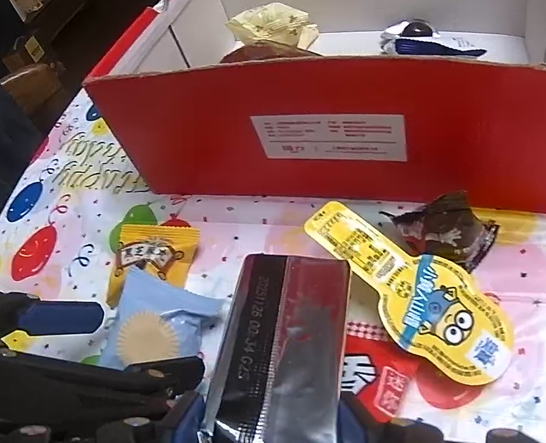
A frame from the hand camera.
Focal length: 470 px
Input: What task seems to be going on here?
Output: The gripper seems to be picking up wrapped snacks, perhaps to move them into or out of the open box.
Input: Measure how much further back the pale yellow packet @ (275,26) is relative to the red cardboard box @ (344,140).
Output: 4.4 in.
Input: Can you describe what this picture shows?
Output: A gripper is at a silver-and-black packet among other colourful wrapped snacks on a birthday-patterned tablecloth, with an open red box behind them.
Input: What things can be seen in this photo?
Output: Wrapped snacks, a box, a patterned tablecloth, gripper fingers
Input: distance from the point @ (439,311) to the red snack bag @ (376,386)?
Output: 2.0 in.
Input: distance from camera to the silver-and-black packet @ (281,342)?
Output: 6.0 in.
